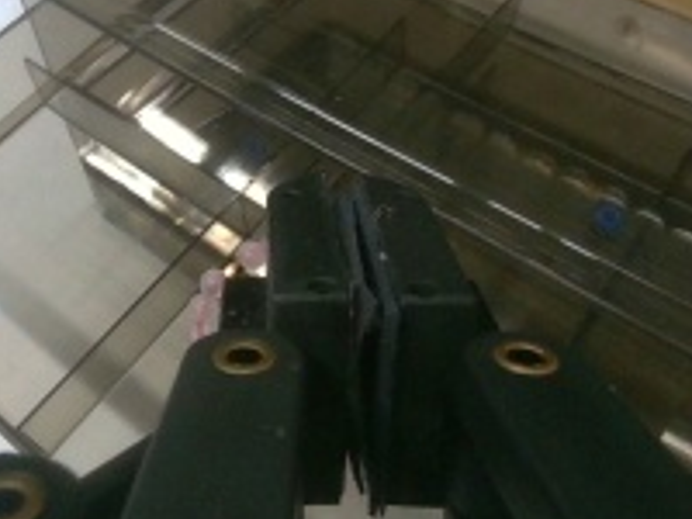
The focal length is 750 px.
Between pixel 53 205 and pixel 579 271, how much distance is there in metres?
0.19

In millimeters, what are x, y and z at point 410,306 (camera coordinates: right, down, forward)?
(6, 5, 77)

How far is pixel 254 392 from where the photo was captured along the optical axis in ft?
0.22

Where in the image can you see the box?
(569, 133)

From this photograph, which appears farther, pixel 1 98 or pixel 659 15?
pixel 659 15

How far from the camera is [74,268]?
0.819 feet

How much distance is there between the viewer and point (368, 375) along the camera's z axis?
0.08 meters

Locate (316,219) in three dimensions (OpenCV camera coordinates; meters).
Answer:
(-0.004, -0.005, 0.095)

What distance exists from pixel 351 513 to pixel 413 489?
5.34 inches

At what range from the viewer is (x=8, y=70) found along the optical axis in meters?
0.18

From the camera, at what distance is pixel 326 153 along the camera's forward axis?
145 millimetres

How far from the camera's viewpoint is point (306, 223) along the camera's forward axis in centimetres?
9.4

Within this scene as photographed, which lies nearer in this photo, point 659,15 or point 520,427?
point 520,427

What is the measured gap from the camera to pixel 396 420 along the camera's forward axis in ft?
0.27

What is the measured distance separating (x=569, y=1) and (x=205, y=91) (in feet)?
0.45

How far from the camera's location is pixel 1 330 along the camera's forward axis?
0.24 metres

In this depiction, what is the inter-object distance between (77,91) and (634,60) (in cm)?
17.0

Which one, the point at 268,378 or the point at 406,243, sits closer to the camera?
the point at 268,378
